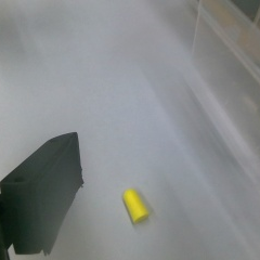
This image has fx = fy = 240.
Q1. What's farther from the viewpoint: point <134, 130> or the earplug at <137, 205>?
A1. Point <134, 130>.

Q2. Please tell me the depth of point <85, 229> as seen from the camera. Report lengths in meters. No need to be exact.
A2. ~0.18 meters.

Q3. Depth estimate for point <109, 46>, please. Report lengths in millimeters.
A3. ~276 millimeters.

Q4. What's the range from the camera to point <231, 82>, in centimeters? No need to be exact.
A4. ~18 centimeters.

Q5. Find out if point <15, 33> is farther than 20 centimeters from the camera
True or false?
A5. True.

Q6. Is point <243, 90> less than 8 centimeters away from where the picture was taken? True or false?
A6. False.

